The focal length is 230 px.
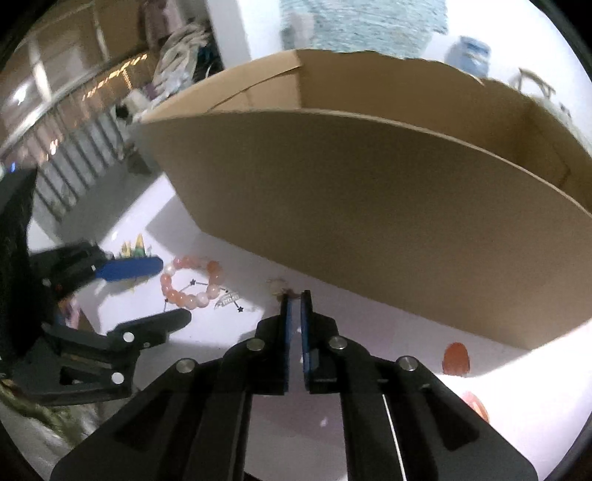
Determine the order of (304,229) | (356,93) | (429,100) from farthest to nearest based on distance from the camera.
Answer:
(356,93)
(429,100)
(304,229)

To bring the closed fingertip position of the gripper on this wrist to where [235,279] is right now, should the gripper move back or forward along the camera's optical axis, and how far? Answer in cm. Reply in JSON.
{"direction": "forward", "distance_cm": 4.3}

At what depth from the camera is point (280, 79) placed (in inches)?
7.87

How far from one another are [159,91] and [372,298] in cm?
181.0

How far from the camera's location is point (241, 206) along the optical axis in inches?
4.99

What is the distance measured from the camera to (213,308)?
0.160 metres

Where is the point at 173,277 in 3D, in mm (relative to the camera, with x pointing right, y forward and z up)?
(-106, 181, -29)

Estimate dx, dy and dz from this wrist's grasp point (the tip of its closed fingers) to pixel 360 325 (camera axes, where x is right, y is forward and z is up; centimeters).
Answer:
(4.3, 0.8, -1.6)

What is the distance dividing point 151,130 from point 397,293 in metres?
0.175

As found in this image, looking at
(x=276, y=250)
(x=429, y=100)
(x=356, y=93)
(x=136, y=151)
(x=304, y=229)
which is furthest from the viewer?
(x=136, y=151)

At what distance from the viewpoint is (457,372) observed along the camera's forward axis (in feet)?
0.337

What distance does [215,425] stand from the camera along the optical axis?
0.147 ft

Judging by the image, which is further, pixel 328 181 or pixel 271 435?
pixel 271 435

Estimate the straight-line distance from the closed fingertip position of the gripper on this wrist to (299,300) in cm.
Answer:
2.7

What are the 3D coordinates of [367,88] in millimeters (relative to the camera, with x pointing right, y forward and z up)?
(85, 206, 179)

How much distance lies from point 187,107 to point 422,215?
158 millimetres

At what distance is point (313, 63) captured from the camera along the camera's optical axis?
0.207 metres

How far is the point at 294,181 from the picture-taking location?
0.283 feet

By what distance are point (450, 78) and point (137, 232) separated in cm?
39.4

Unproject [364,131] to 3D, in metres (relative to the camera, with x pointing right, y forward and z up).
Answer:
(0.019, 0.054, 0.030)

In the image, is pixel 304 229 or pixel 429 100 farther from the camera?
pixel 429 100

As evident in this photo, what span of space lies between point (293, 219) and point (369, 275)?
5.2 centimetres

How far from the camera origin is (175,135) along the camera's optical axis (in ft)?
0.323

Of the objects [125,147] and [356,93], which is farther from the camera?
[125,147]

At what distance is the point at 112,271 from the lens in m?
0.136

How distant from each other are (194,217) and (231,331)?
102 mm

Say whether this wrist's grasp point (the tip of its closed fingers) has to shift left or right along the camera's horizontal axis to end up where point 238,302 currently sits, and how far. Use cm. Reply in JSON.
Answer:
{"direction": "left", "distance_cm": 4.1}
